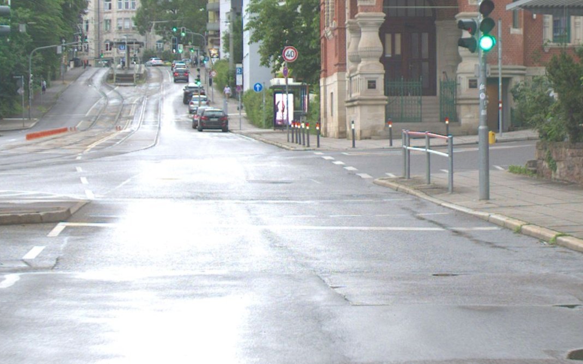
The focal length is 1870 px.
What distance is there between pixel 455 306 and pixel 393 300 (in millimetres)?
880

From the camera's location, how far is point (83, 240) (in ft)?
66.3

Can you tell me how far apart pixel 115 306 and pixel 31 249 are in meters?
5.72

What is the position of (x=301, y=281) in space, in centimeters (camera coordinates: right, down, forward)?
(9, 84, 1593)

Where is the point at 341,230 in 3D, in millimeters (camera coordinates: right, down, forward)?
(601, 585, 22667)

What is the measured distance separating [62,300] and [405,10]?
57833 mm

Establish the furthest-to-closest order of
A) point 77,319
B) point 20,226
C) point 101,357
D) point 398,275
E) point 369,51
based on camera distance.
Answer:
point 369,51, point 20,226, point 398,275, point 77,319, point 101,357

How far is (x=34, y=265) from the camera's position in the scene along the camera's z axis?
17232 millimetres

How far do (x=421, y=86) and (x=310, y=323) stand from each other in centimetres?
5888

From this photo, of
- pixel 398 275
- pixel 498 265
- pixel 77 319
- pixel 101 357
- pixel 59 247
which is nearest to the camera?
pixel 101 357

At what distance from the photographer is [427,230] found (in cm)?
2289

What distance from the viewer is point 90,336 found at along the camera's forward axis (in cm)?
1200

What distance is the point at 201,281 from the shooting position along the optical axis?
51.5ft

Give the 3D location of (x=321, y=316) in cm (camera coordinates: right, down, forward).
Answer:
(21, 96, 1330)

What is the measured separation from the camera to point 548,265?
1776 cm

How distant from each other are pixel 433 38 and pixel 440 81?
163 centimetres

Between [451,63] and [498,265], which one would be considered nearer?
[498,265]

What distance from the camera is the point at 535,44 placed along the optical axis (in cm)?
6960

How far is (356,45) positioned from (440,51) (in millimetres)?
4909

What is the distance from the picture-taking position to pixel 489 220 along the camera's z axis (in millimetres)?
25403

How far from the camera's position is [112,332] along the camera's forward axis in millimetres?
12316

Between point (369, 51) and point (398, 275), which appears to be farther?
point (369, 51)

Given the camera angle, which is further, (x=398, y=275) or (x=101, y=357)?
(x=398, y=275)
